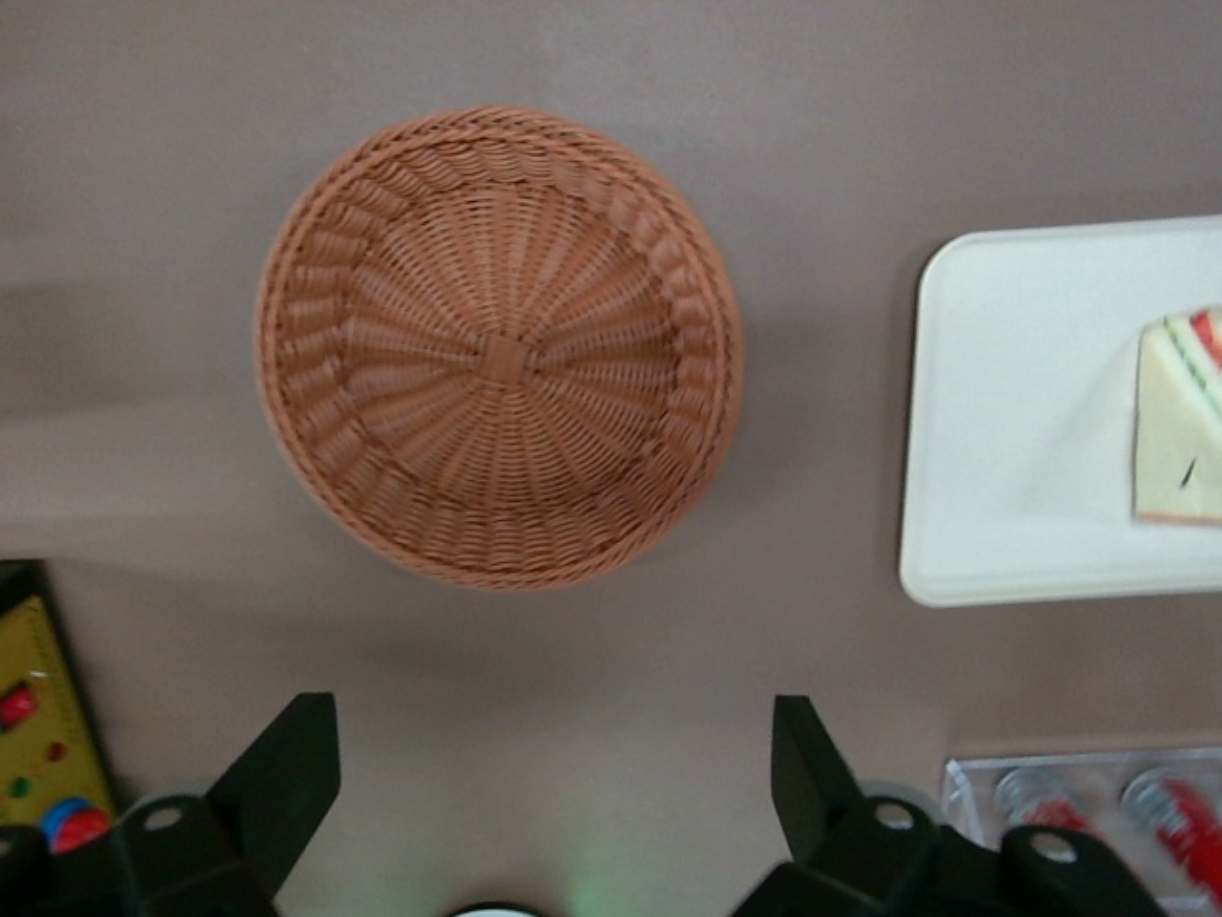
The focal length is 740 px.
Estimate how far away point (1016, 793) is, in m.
0.60
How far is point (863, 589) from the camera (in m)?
0.56
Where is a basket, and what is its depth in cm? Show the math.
Pixel: (499, 344)
Edge pixels: (256, 348), (741, 348)
Size in the image = 741 - 256 = 485 px
Actual size ≈ 28.7 cm
Distance = focal length · actual size / size in the image = 740 · 28.7 / 485 = 43.8 cm
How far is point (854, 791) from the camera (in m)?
0.12
